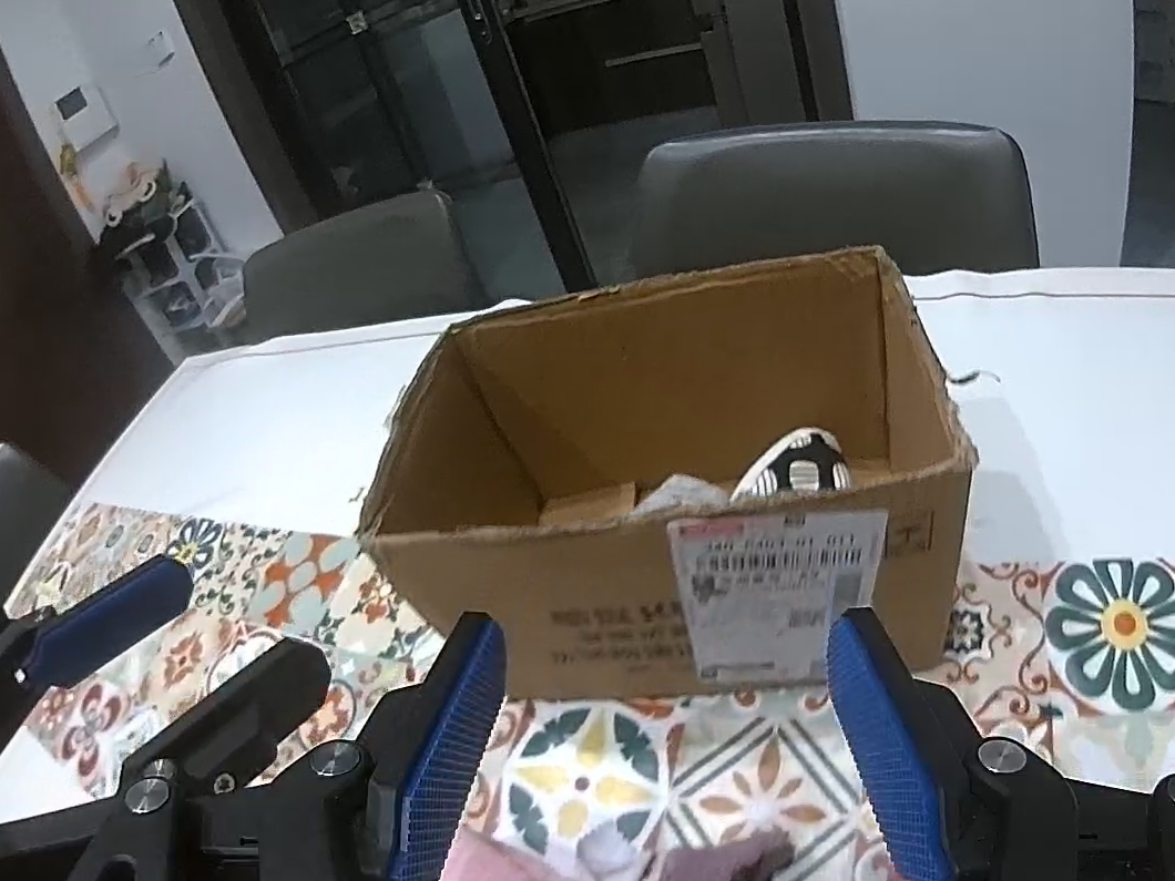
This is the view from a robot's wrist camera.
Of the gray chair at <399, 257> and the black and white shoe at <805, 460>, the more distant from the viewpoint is the gray chair.
